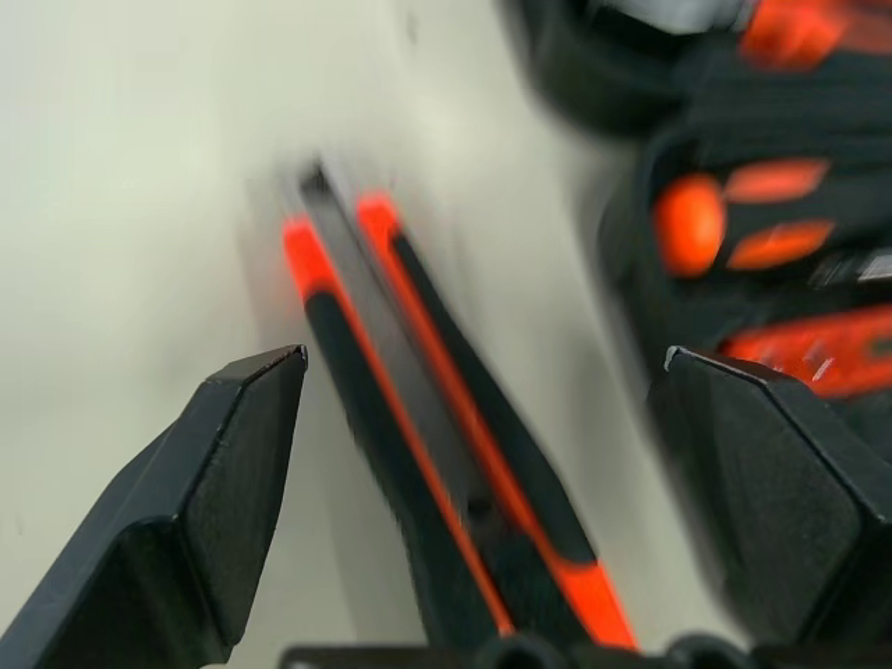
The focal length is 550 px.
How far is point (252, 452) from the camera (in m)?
0.075
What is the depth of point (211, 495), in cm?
6.4
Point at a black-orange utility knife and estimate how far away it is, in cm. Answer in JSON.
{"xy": [503, 560], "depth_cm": 10.2}
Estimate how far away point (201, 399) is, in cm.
7.4
